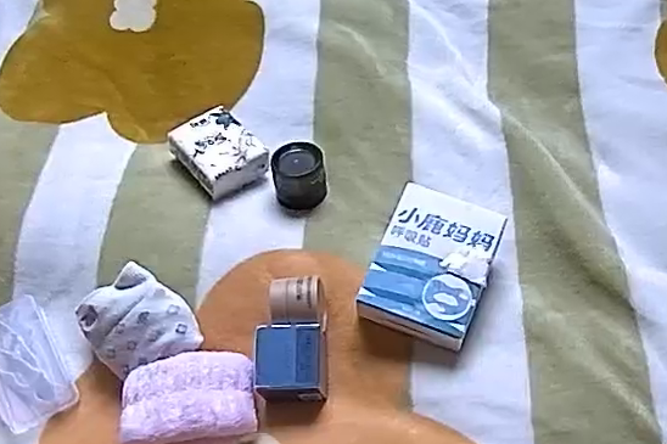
Q1. would the box at (x=427, y=270) be more than 5 cm across
(Y/N)
A1. Y

Q2. i need the depth for the box at (x=427, y=270)
A2. 43.9 cm

